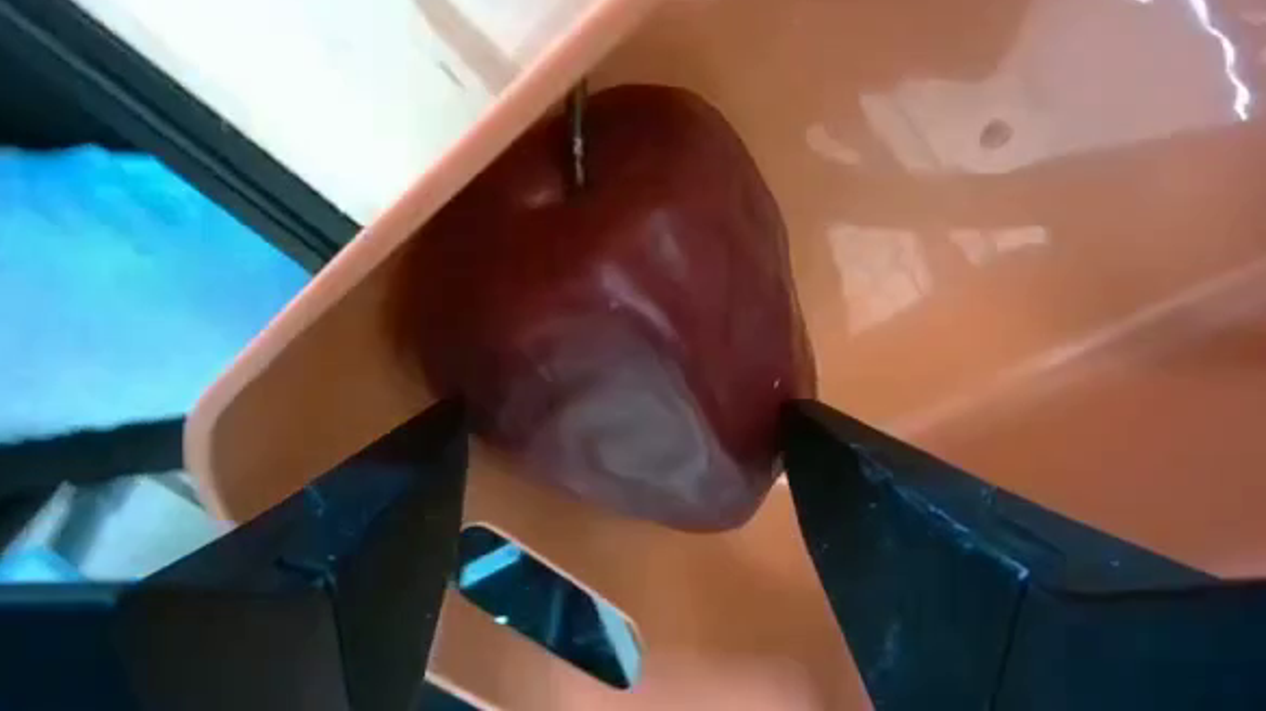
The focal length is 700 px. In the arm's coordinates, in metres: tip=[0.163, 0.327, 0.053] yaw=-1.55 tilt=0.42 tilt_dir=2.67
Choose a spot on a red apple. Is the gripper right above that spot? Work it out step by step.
Red apple: at (614, 343)
Spot straight below the gripper: (648, 442)
Error right in the image ~ -0.006 m
Error up in the image ~ 0.022 m
Image right, in the arm's axes = (cos(yaw), sin(yaw)) = (cos(-1.55), sin(-1.55)) = (0.021, -1.000)
Image up, in the arm's axes = (-sin(yaw), cos(yaw)) = (1.000, 0.021)
Move = error right * image right + error up * image up = -0.006 * (0.021, -1.000) + 0.022 * (1.000, 0.021) = (0.022, 0.006) m
Target = tip + move = (0.163, 0.327) + (0.022, 0.006) = (0.185, 0.333) m
Length of the move = sqrt(0.022**2 + 0.006**2) = 0.023 m
Lined up (within 0.02 m)? 0.023 >= 0.02, so no
